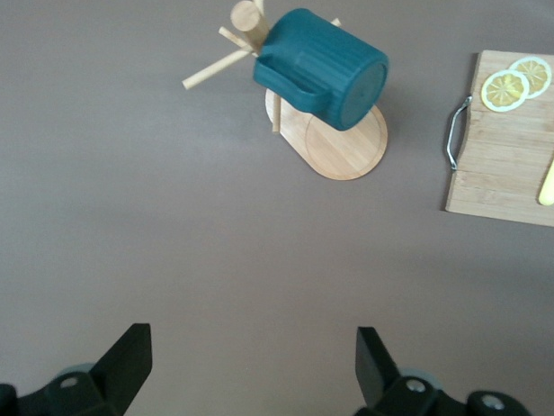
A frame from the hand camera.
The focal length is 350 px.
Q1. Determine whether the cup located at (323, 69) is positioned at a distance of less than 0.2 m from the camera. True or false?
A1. false

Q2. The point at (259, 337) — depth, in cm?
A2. 64

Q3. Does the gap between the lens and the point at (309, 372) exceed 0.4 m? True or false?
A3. true

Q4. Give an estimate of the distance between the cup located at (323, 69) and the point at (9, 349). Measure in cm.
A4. 88

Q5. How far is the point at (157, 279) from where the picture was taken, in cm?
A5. 66

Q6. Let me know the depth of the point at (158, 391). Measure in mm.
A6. 698

